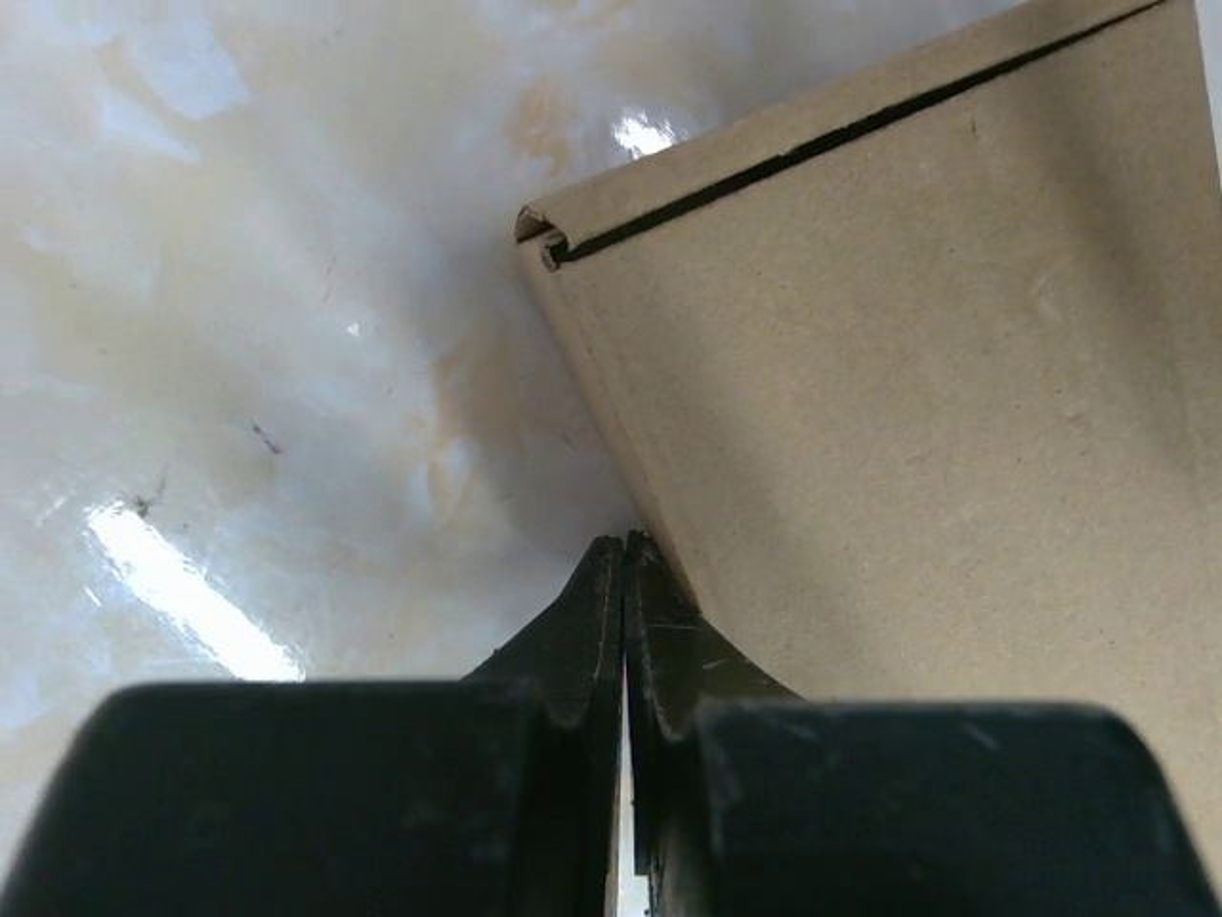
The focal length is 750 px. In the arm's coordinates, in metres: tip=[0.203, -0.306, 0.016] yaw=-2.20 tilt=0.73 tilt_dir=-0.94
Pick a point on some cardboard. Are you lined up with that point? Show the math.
Cardboard: pixel (888, 333)
Going straight down, the gripper lands at: (621, 550)
Error right in the image ≈ 0.023 m
Error up in the image ≈ 0.044 m
Image right, in the arm's axes = (cos(yaw), sin(yaw)) = (cos(-2.20), sin(-2.20)) = (-0.589, -0.808)
Image up, in the arm's axes = (-sin(yaw), cos(yaw)) = (0.808, -0.589)
Move = error right × image right + error up × image up = 0.023 × (-0.589, -0.808) + 0.044 × (0.808, -0.589) = (0.022, -0.044) m
Target = tip + move = (0.203, -0.306) + (0.022, -0.044) = (0.225, -0.350) m
Distance to move = √(0.022² + (-0.044)²) = 0.049 m
Lined up (within 0.02 m)? 0.049 ≥ 0.02, so no
